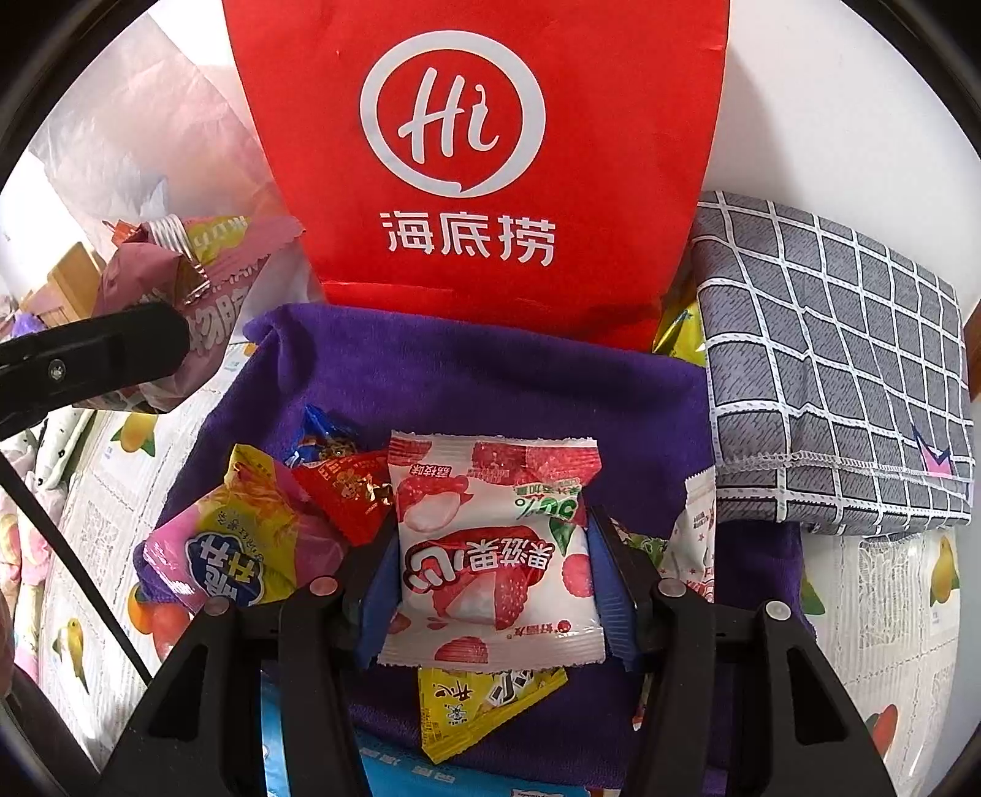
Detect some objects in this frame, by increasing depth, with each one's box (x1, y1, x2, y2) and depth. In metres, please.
1. white red candy wrapper: [378, 432, 605, 673], 0.099 m
2. yellow snack packet: [418, 668, 567, 764], 0.105 m
3. white red candy wrapper: [658, 466, 716, 602], 0.120 m
4. pink yellow snack packet: [144, 444, 347, 612], 0.127 m
5. red candy wrapper: [292, 449, 392, 545], 0.156 m
6. blue plastic package: [285, 404, 359, 468], 0.201 m
7. purple towel: [159, 305, 801, 787], 0.203 m
8. yellow snack packet: [652, 300, 706, 367], 0.211 m

